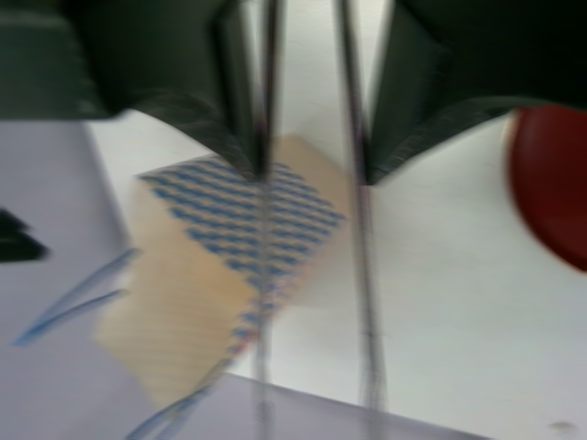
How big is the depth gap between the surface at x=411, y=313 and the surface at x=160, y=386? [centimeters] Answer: Along the viewing axis, the surface at x=411, y=313 lies beyond the surface at x=160, y=386 by 9.1 centimetres.
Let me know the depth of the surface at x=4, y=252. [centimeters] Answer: The estimated depth of the surface at x=4, y=252 from the camera is 33.0 centimetres.
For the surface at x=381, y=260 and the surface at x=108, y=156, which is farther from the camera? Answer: In terms of distance to the camera, between the surface at x=381, y=260 and the surface at x=108, y=156 the larger belongs to the surface at x=108, y=156.
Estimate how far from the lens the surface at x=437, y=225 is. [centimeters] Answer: Looking through the camera, the surface at x=437, y=225 is about 47.9 centimetres away.
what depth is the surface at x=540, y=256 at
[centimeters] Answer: The camera sees the surface at x=540, y=256 at a depth of 43.2 centimetres.
